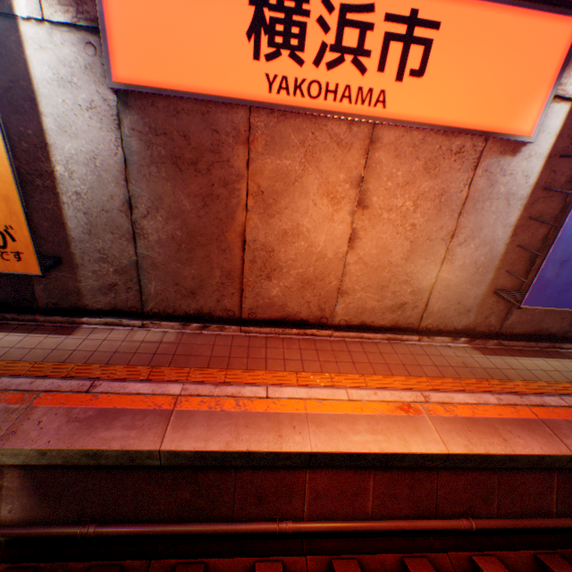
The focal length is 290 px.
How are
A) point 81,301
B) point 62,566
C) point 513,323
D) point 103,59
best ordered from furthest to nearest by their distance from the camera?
1. point 513,323
2. point 81,301
3. point 103,59
4. point 62,566

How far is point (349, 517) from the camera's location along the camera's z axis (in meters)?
4.19

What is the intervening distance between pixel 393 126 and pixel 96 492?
6962 millimetres

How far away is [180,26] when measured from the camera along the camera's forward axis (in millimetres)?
3891

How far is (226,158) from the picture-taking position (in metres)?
4.78

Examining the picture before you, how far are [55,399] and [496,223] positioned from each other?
26.7 feet

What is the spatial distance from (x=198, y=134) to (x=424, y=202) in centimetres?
413

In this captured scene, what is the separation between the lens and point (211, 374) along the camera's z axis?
16.2 feet

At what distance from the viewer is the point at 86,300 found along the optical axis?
18.9ft

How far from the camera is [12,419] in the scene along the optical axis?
152 inches

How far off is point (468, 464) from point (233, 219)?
214 inches

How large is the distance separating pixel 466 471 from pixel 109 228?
7.15 metres

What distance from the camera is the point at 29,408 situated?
13.2 feet

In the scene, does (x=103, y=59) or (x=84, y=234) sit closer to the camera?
(x=103, y=59)

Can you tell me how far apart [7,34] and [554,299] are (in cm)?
996

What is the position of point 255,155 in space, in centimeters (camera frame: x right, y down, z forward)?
(-52, -217, 478)

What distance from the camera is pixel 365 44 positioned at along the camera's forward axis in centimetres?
409

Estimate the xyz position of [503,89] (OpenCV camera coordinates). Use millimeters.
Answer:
(3380, -3047, 4441)

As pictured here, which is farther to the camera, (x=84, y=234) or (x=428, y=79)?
(x=84, y=234)

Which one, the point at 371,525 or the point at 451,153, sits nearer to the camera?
the point at 371,525

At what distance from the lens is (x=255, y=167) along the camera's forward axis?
16.0ft

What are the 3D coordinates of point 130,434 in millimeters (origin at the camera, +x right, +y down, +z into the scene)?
(-2096, 2000, 3844)

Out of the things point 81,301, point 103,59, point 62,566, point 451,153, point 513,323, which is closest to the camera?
point 62,566
